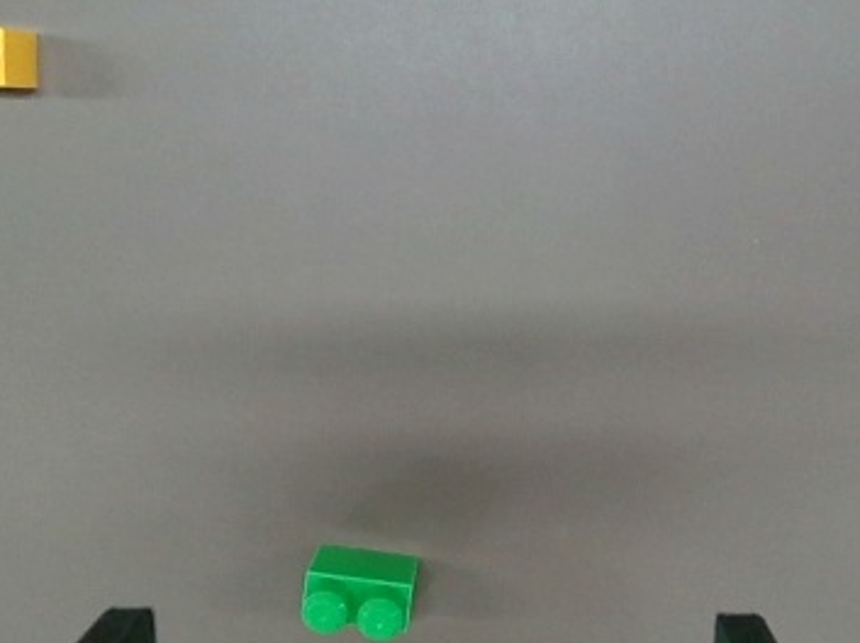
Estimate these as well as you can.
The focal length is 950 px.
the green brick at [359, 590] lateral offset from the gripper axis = Left 71 millimeters
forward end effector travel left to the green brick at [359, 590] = 363 millimeters
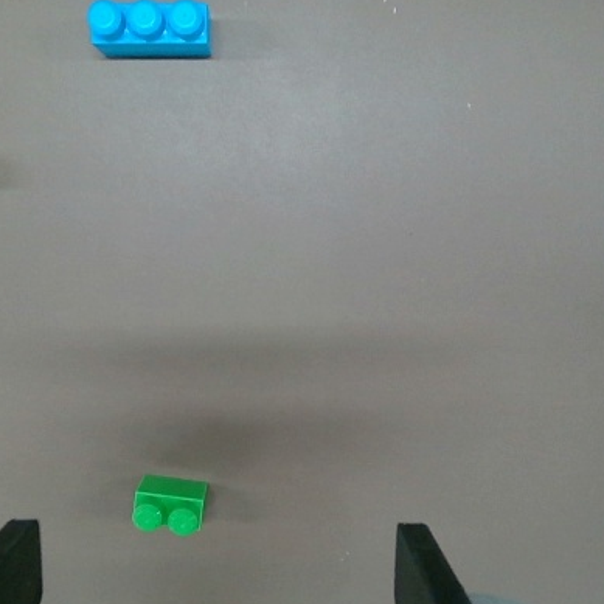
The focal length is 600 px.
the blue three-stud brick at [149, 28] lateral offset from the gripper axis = Left 76 millimeters
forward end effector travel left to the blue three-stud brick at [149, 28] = 326 millimeters
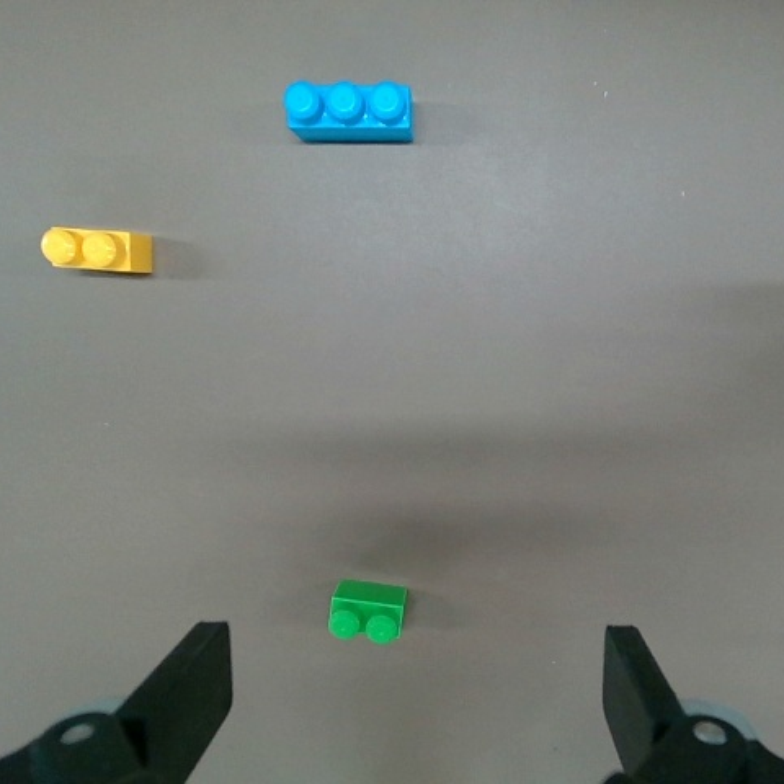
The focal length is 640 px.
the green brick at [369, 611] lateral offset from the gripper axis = Left 68 millimeters
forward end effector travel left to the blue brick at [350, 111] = 326 millimeters
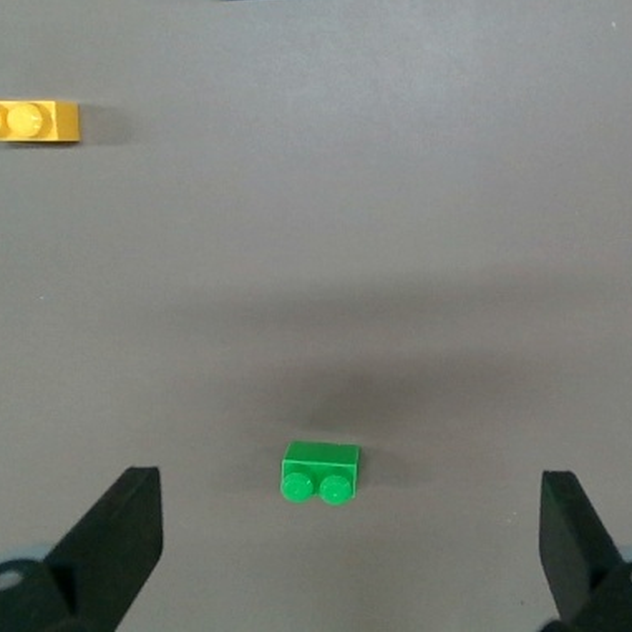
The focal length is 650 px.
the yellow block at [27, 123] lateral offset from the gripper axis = Left 270 millimeters
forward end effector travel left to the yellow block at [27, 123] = 334 millimeters
